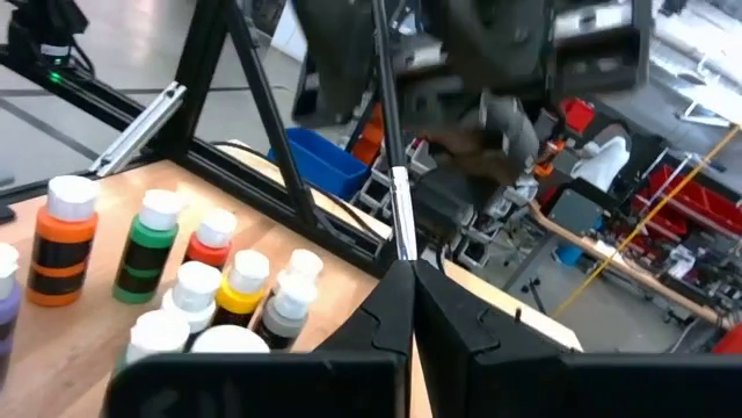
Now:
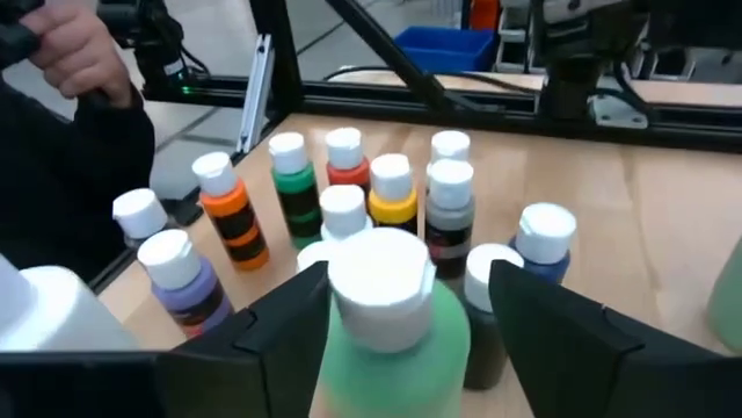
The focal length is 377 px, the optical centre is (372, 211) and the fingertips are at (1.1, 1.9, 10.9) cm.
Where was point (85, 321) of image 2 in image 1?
out of view
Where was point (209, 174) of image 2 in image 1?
[67, 198]
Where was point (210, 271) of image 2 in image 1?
[16, 300]
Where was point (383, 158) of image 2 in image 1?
[248, 253]
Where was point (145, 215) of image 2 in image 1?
out of view
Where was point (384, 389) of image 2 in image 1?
out of view
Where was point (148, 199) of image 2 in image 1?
out of view
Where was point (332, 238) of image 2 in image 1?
[174, 311]
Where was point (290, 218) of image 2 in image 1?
[125, 268]
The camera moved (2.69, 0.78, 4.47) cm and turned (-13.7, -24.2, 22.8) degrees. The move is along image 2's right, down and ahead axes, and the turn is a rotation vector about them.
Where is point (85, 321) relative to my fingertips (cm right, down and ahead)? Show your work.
Match in image 1: out of view, so can't triangulate
Estimated depth ≈ 13.5 cm
Right of the camera = (x - centre x) * depth / focal length = (85 - 372) * 13.5 / 377 = -10.3 cm
Down from the camera = (y - centre y) * depth / focal length = (321 - 211) * 13.5 / 377 = 3.9 cm
From the fingertips = (right, down, depth) - fingertips = (-10.3, 3.9, 13.5) - (1.1, 1.9, 10.9) = (-11.4, 2.0, 2.6) cm
Between the fingers? no
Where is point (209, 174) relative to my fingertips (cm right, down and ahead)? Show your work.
Match in image 1: (67, 198)
Lens distortion: small
With the camera's turn undone = (67, 198) rotated by (13.7, 24.2, -22.8) degrees = (268, 188)
Parallax in x = 268 - 209 = 59 px
Pixels from centre = 268 - 372 = -104 px
Depth = (focal length * move right - pixels from centre * move ahead) / parallax = (377 * 2.69 - (-104) * 4.47) / 59 = (1014.13 - (-464.88)) / 59 = 1479.01 / 59 = 25.1 cm
Right of the camera = (x - centre x) * depth / focal length = (209 - 372) * 25.1 / 377 = -10.9 cm
Down from the camera = (y - centre y) * depth / focal length = (174 - 211) * 25.1 / 377 = -2.5 cm
From the fingertips = (right, down, depth) - fingertips = (-10.9, -2.5, 25.1) - (1.1, 1.9, 10.9) = (-12.0, -4.4, 14.2) cm
Between the fingers? no
